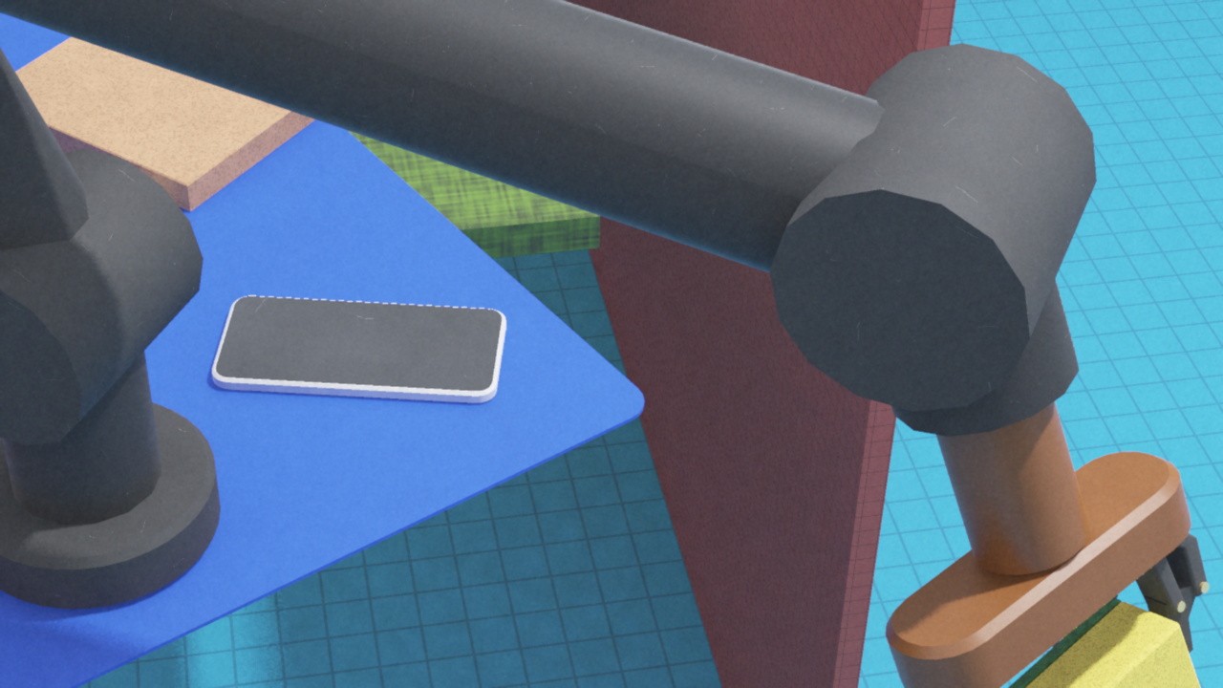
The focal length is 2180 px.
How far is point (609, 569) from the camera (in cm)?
216.4
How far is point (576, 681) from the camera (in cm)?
205.1
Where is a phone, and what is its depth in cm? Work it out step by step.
Location: (361, 349)
Edges: (220, 341), (501, 357)
Span in pixels = √((501 − 220)² + (357 − 341)²) = 281 px
Actual span ≈ 15.5 cm
Distance = focal length × actual span ÷ span in pixels = 2180 × 15.5 ÷ 281 = 120.2 cm
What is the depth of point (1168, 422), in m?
2.354
